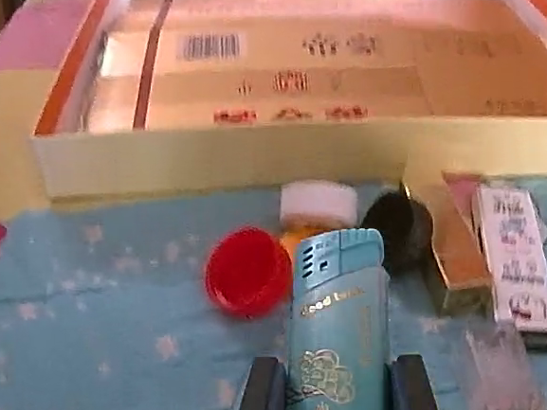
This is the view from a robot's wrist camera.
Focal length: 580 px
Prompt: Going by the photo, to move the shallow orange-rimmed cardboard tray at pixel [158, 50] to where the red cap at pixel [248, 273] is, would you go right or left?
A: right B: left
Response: A

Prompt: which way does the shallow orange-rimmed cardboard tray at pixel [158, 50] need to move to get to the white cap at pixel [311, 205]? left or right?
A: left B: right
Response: B

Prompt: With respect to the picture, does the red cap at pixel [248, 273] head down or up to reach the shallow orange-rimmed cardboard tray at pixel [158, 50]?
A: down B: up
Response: B

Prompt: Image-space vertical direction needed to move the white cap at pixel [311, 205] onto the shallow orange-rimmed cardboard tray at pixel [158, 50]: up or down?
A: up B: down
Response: A

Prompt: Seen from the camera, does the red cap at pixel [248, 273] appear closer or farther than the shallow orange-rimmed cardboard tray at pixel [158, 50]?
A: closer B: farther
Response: A

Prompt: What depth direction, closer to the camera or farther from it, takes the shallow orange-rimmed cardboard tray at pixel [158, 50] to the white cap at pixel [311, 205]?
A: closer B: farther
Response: A

